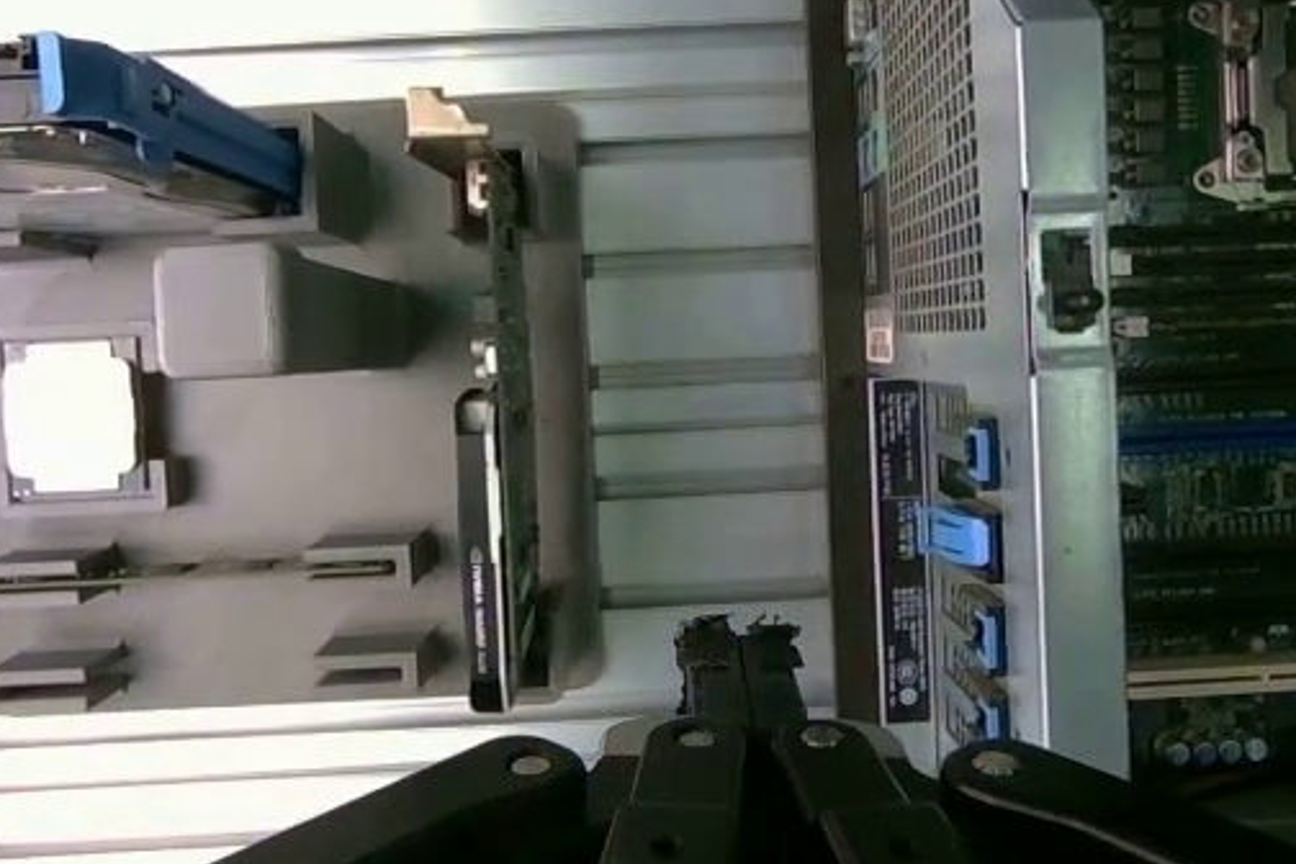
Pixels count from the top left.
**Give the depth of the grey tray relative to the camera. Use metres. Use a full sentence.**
The distance from the camera to the grey tray is 0.355 m.

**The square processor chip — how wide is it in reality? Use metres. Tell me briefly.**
The square processor chip measures 0.047 m across.

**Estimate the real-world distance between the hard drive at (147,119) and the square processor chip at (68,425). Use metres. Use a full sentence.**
As the crow flies, the hard drive to the square processor chip is 0.164 m.

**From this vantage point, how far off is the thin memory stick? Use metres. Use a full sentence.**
The thin memory stick has a depth from the camera of 0.346 m.

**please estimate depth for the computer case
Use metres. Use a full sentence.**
The computer case lies at roughly 0.247 m from the camera.

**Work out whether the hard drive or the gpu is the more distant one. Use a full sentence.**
Of the hard drive and the gpu, the more distant from the viewpoint is the gpu.

